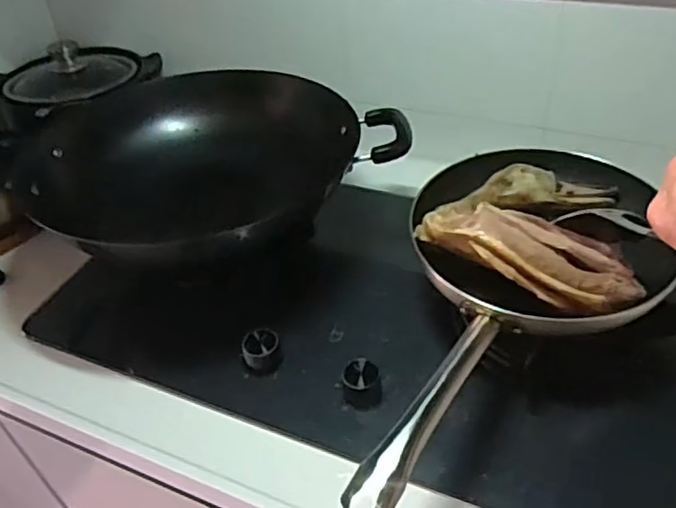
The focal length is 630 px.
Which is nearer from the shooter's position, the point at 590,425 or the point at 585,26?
the point at 590,425

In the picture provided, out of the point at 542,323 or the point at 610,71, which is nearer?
the point at 542,323

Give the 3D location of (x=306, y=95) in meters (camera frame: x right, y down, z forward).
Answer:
(-0.040, -0.203, 0.800)

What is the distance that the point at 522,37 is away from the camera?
33.92 inches

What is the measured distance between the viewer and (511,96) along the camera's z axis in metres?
0.898

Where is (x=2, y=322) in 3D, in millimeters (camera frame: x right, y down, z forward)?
(-425, 87, 796)

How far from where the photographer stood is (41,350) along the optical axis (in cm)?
76.0

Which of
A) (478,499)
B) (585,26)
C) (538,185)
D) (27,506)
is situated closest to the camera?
(478,499)

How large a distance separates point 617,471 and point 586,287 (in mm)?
174

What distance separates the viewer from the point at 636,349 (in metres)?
0.646

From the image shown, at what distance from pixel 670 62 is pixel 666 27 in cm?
4.4

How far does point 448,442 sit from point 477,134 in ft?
1.572

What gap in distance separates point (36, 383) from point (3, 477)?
0.797 metres

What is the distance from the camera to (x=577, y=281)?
1.894 ft

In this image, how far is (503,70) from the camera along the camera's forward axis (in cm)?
88.9

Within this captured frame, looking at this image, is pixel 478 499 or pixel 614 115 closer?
pixel 478 499

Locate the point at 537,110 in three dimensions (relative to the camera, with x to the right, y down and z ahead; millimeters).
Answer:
(284, -203, 890)

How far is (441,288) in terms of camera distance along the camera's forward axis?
2.069 feet

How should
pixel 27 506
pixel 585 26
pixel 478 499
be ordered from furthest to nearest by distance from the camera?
pixel 27 506, pixel 585 26, pixel 478 499

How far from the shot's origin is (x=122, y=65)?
1.052 meters

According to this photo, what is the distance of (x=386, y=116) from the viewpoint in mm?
771

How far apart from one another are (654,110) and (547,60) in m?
0.156
